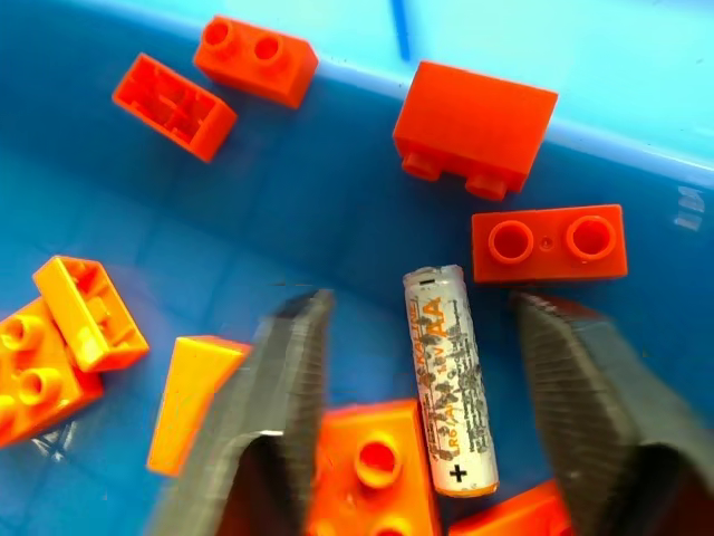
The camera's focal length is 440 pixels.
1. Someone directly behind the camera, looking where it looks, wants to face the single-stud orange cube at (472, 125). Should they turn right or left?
Right
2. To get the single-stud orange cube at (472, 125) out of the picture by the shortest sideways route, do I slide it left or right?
Right
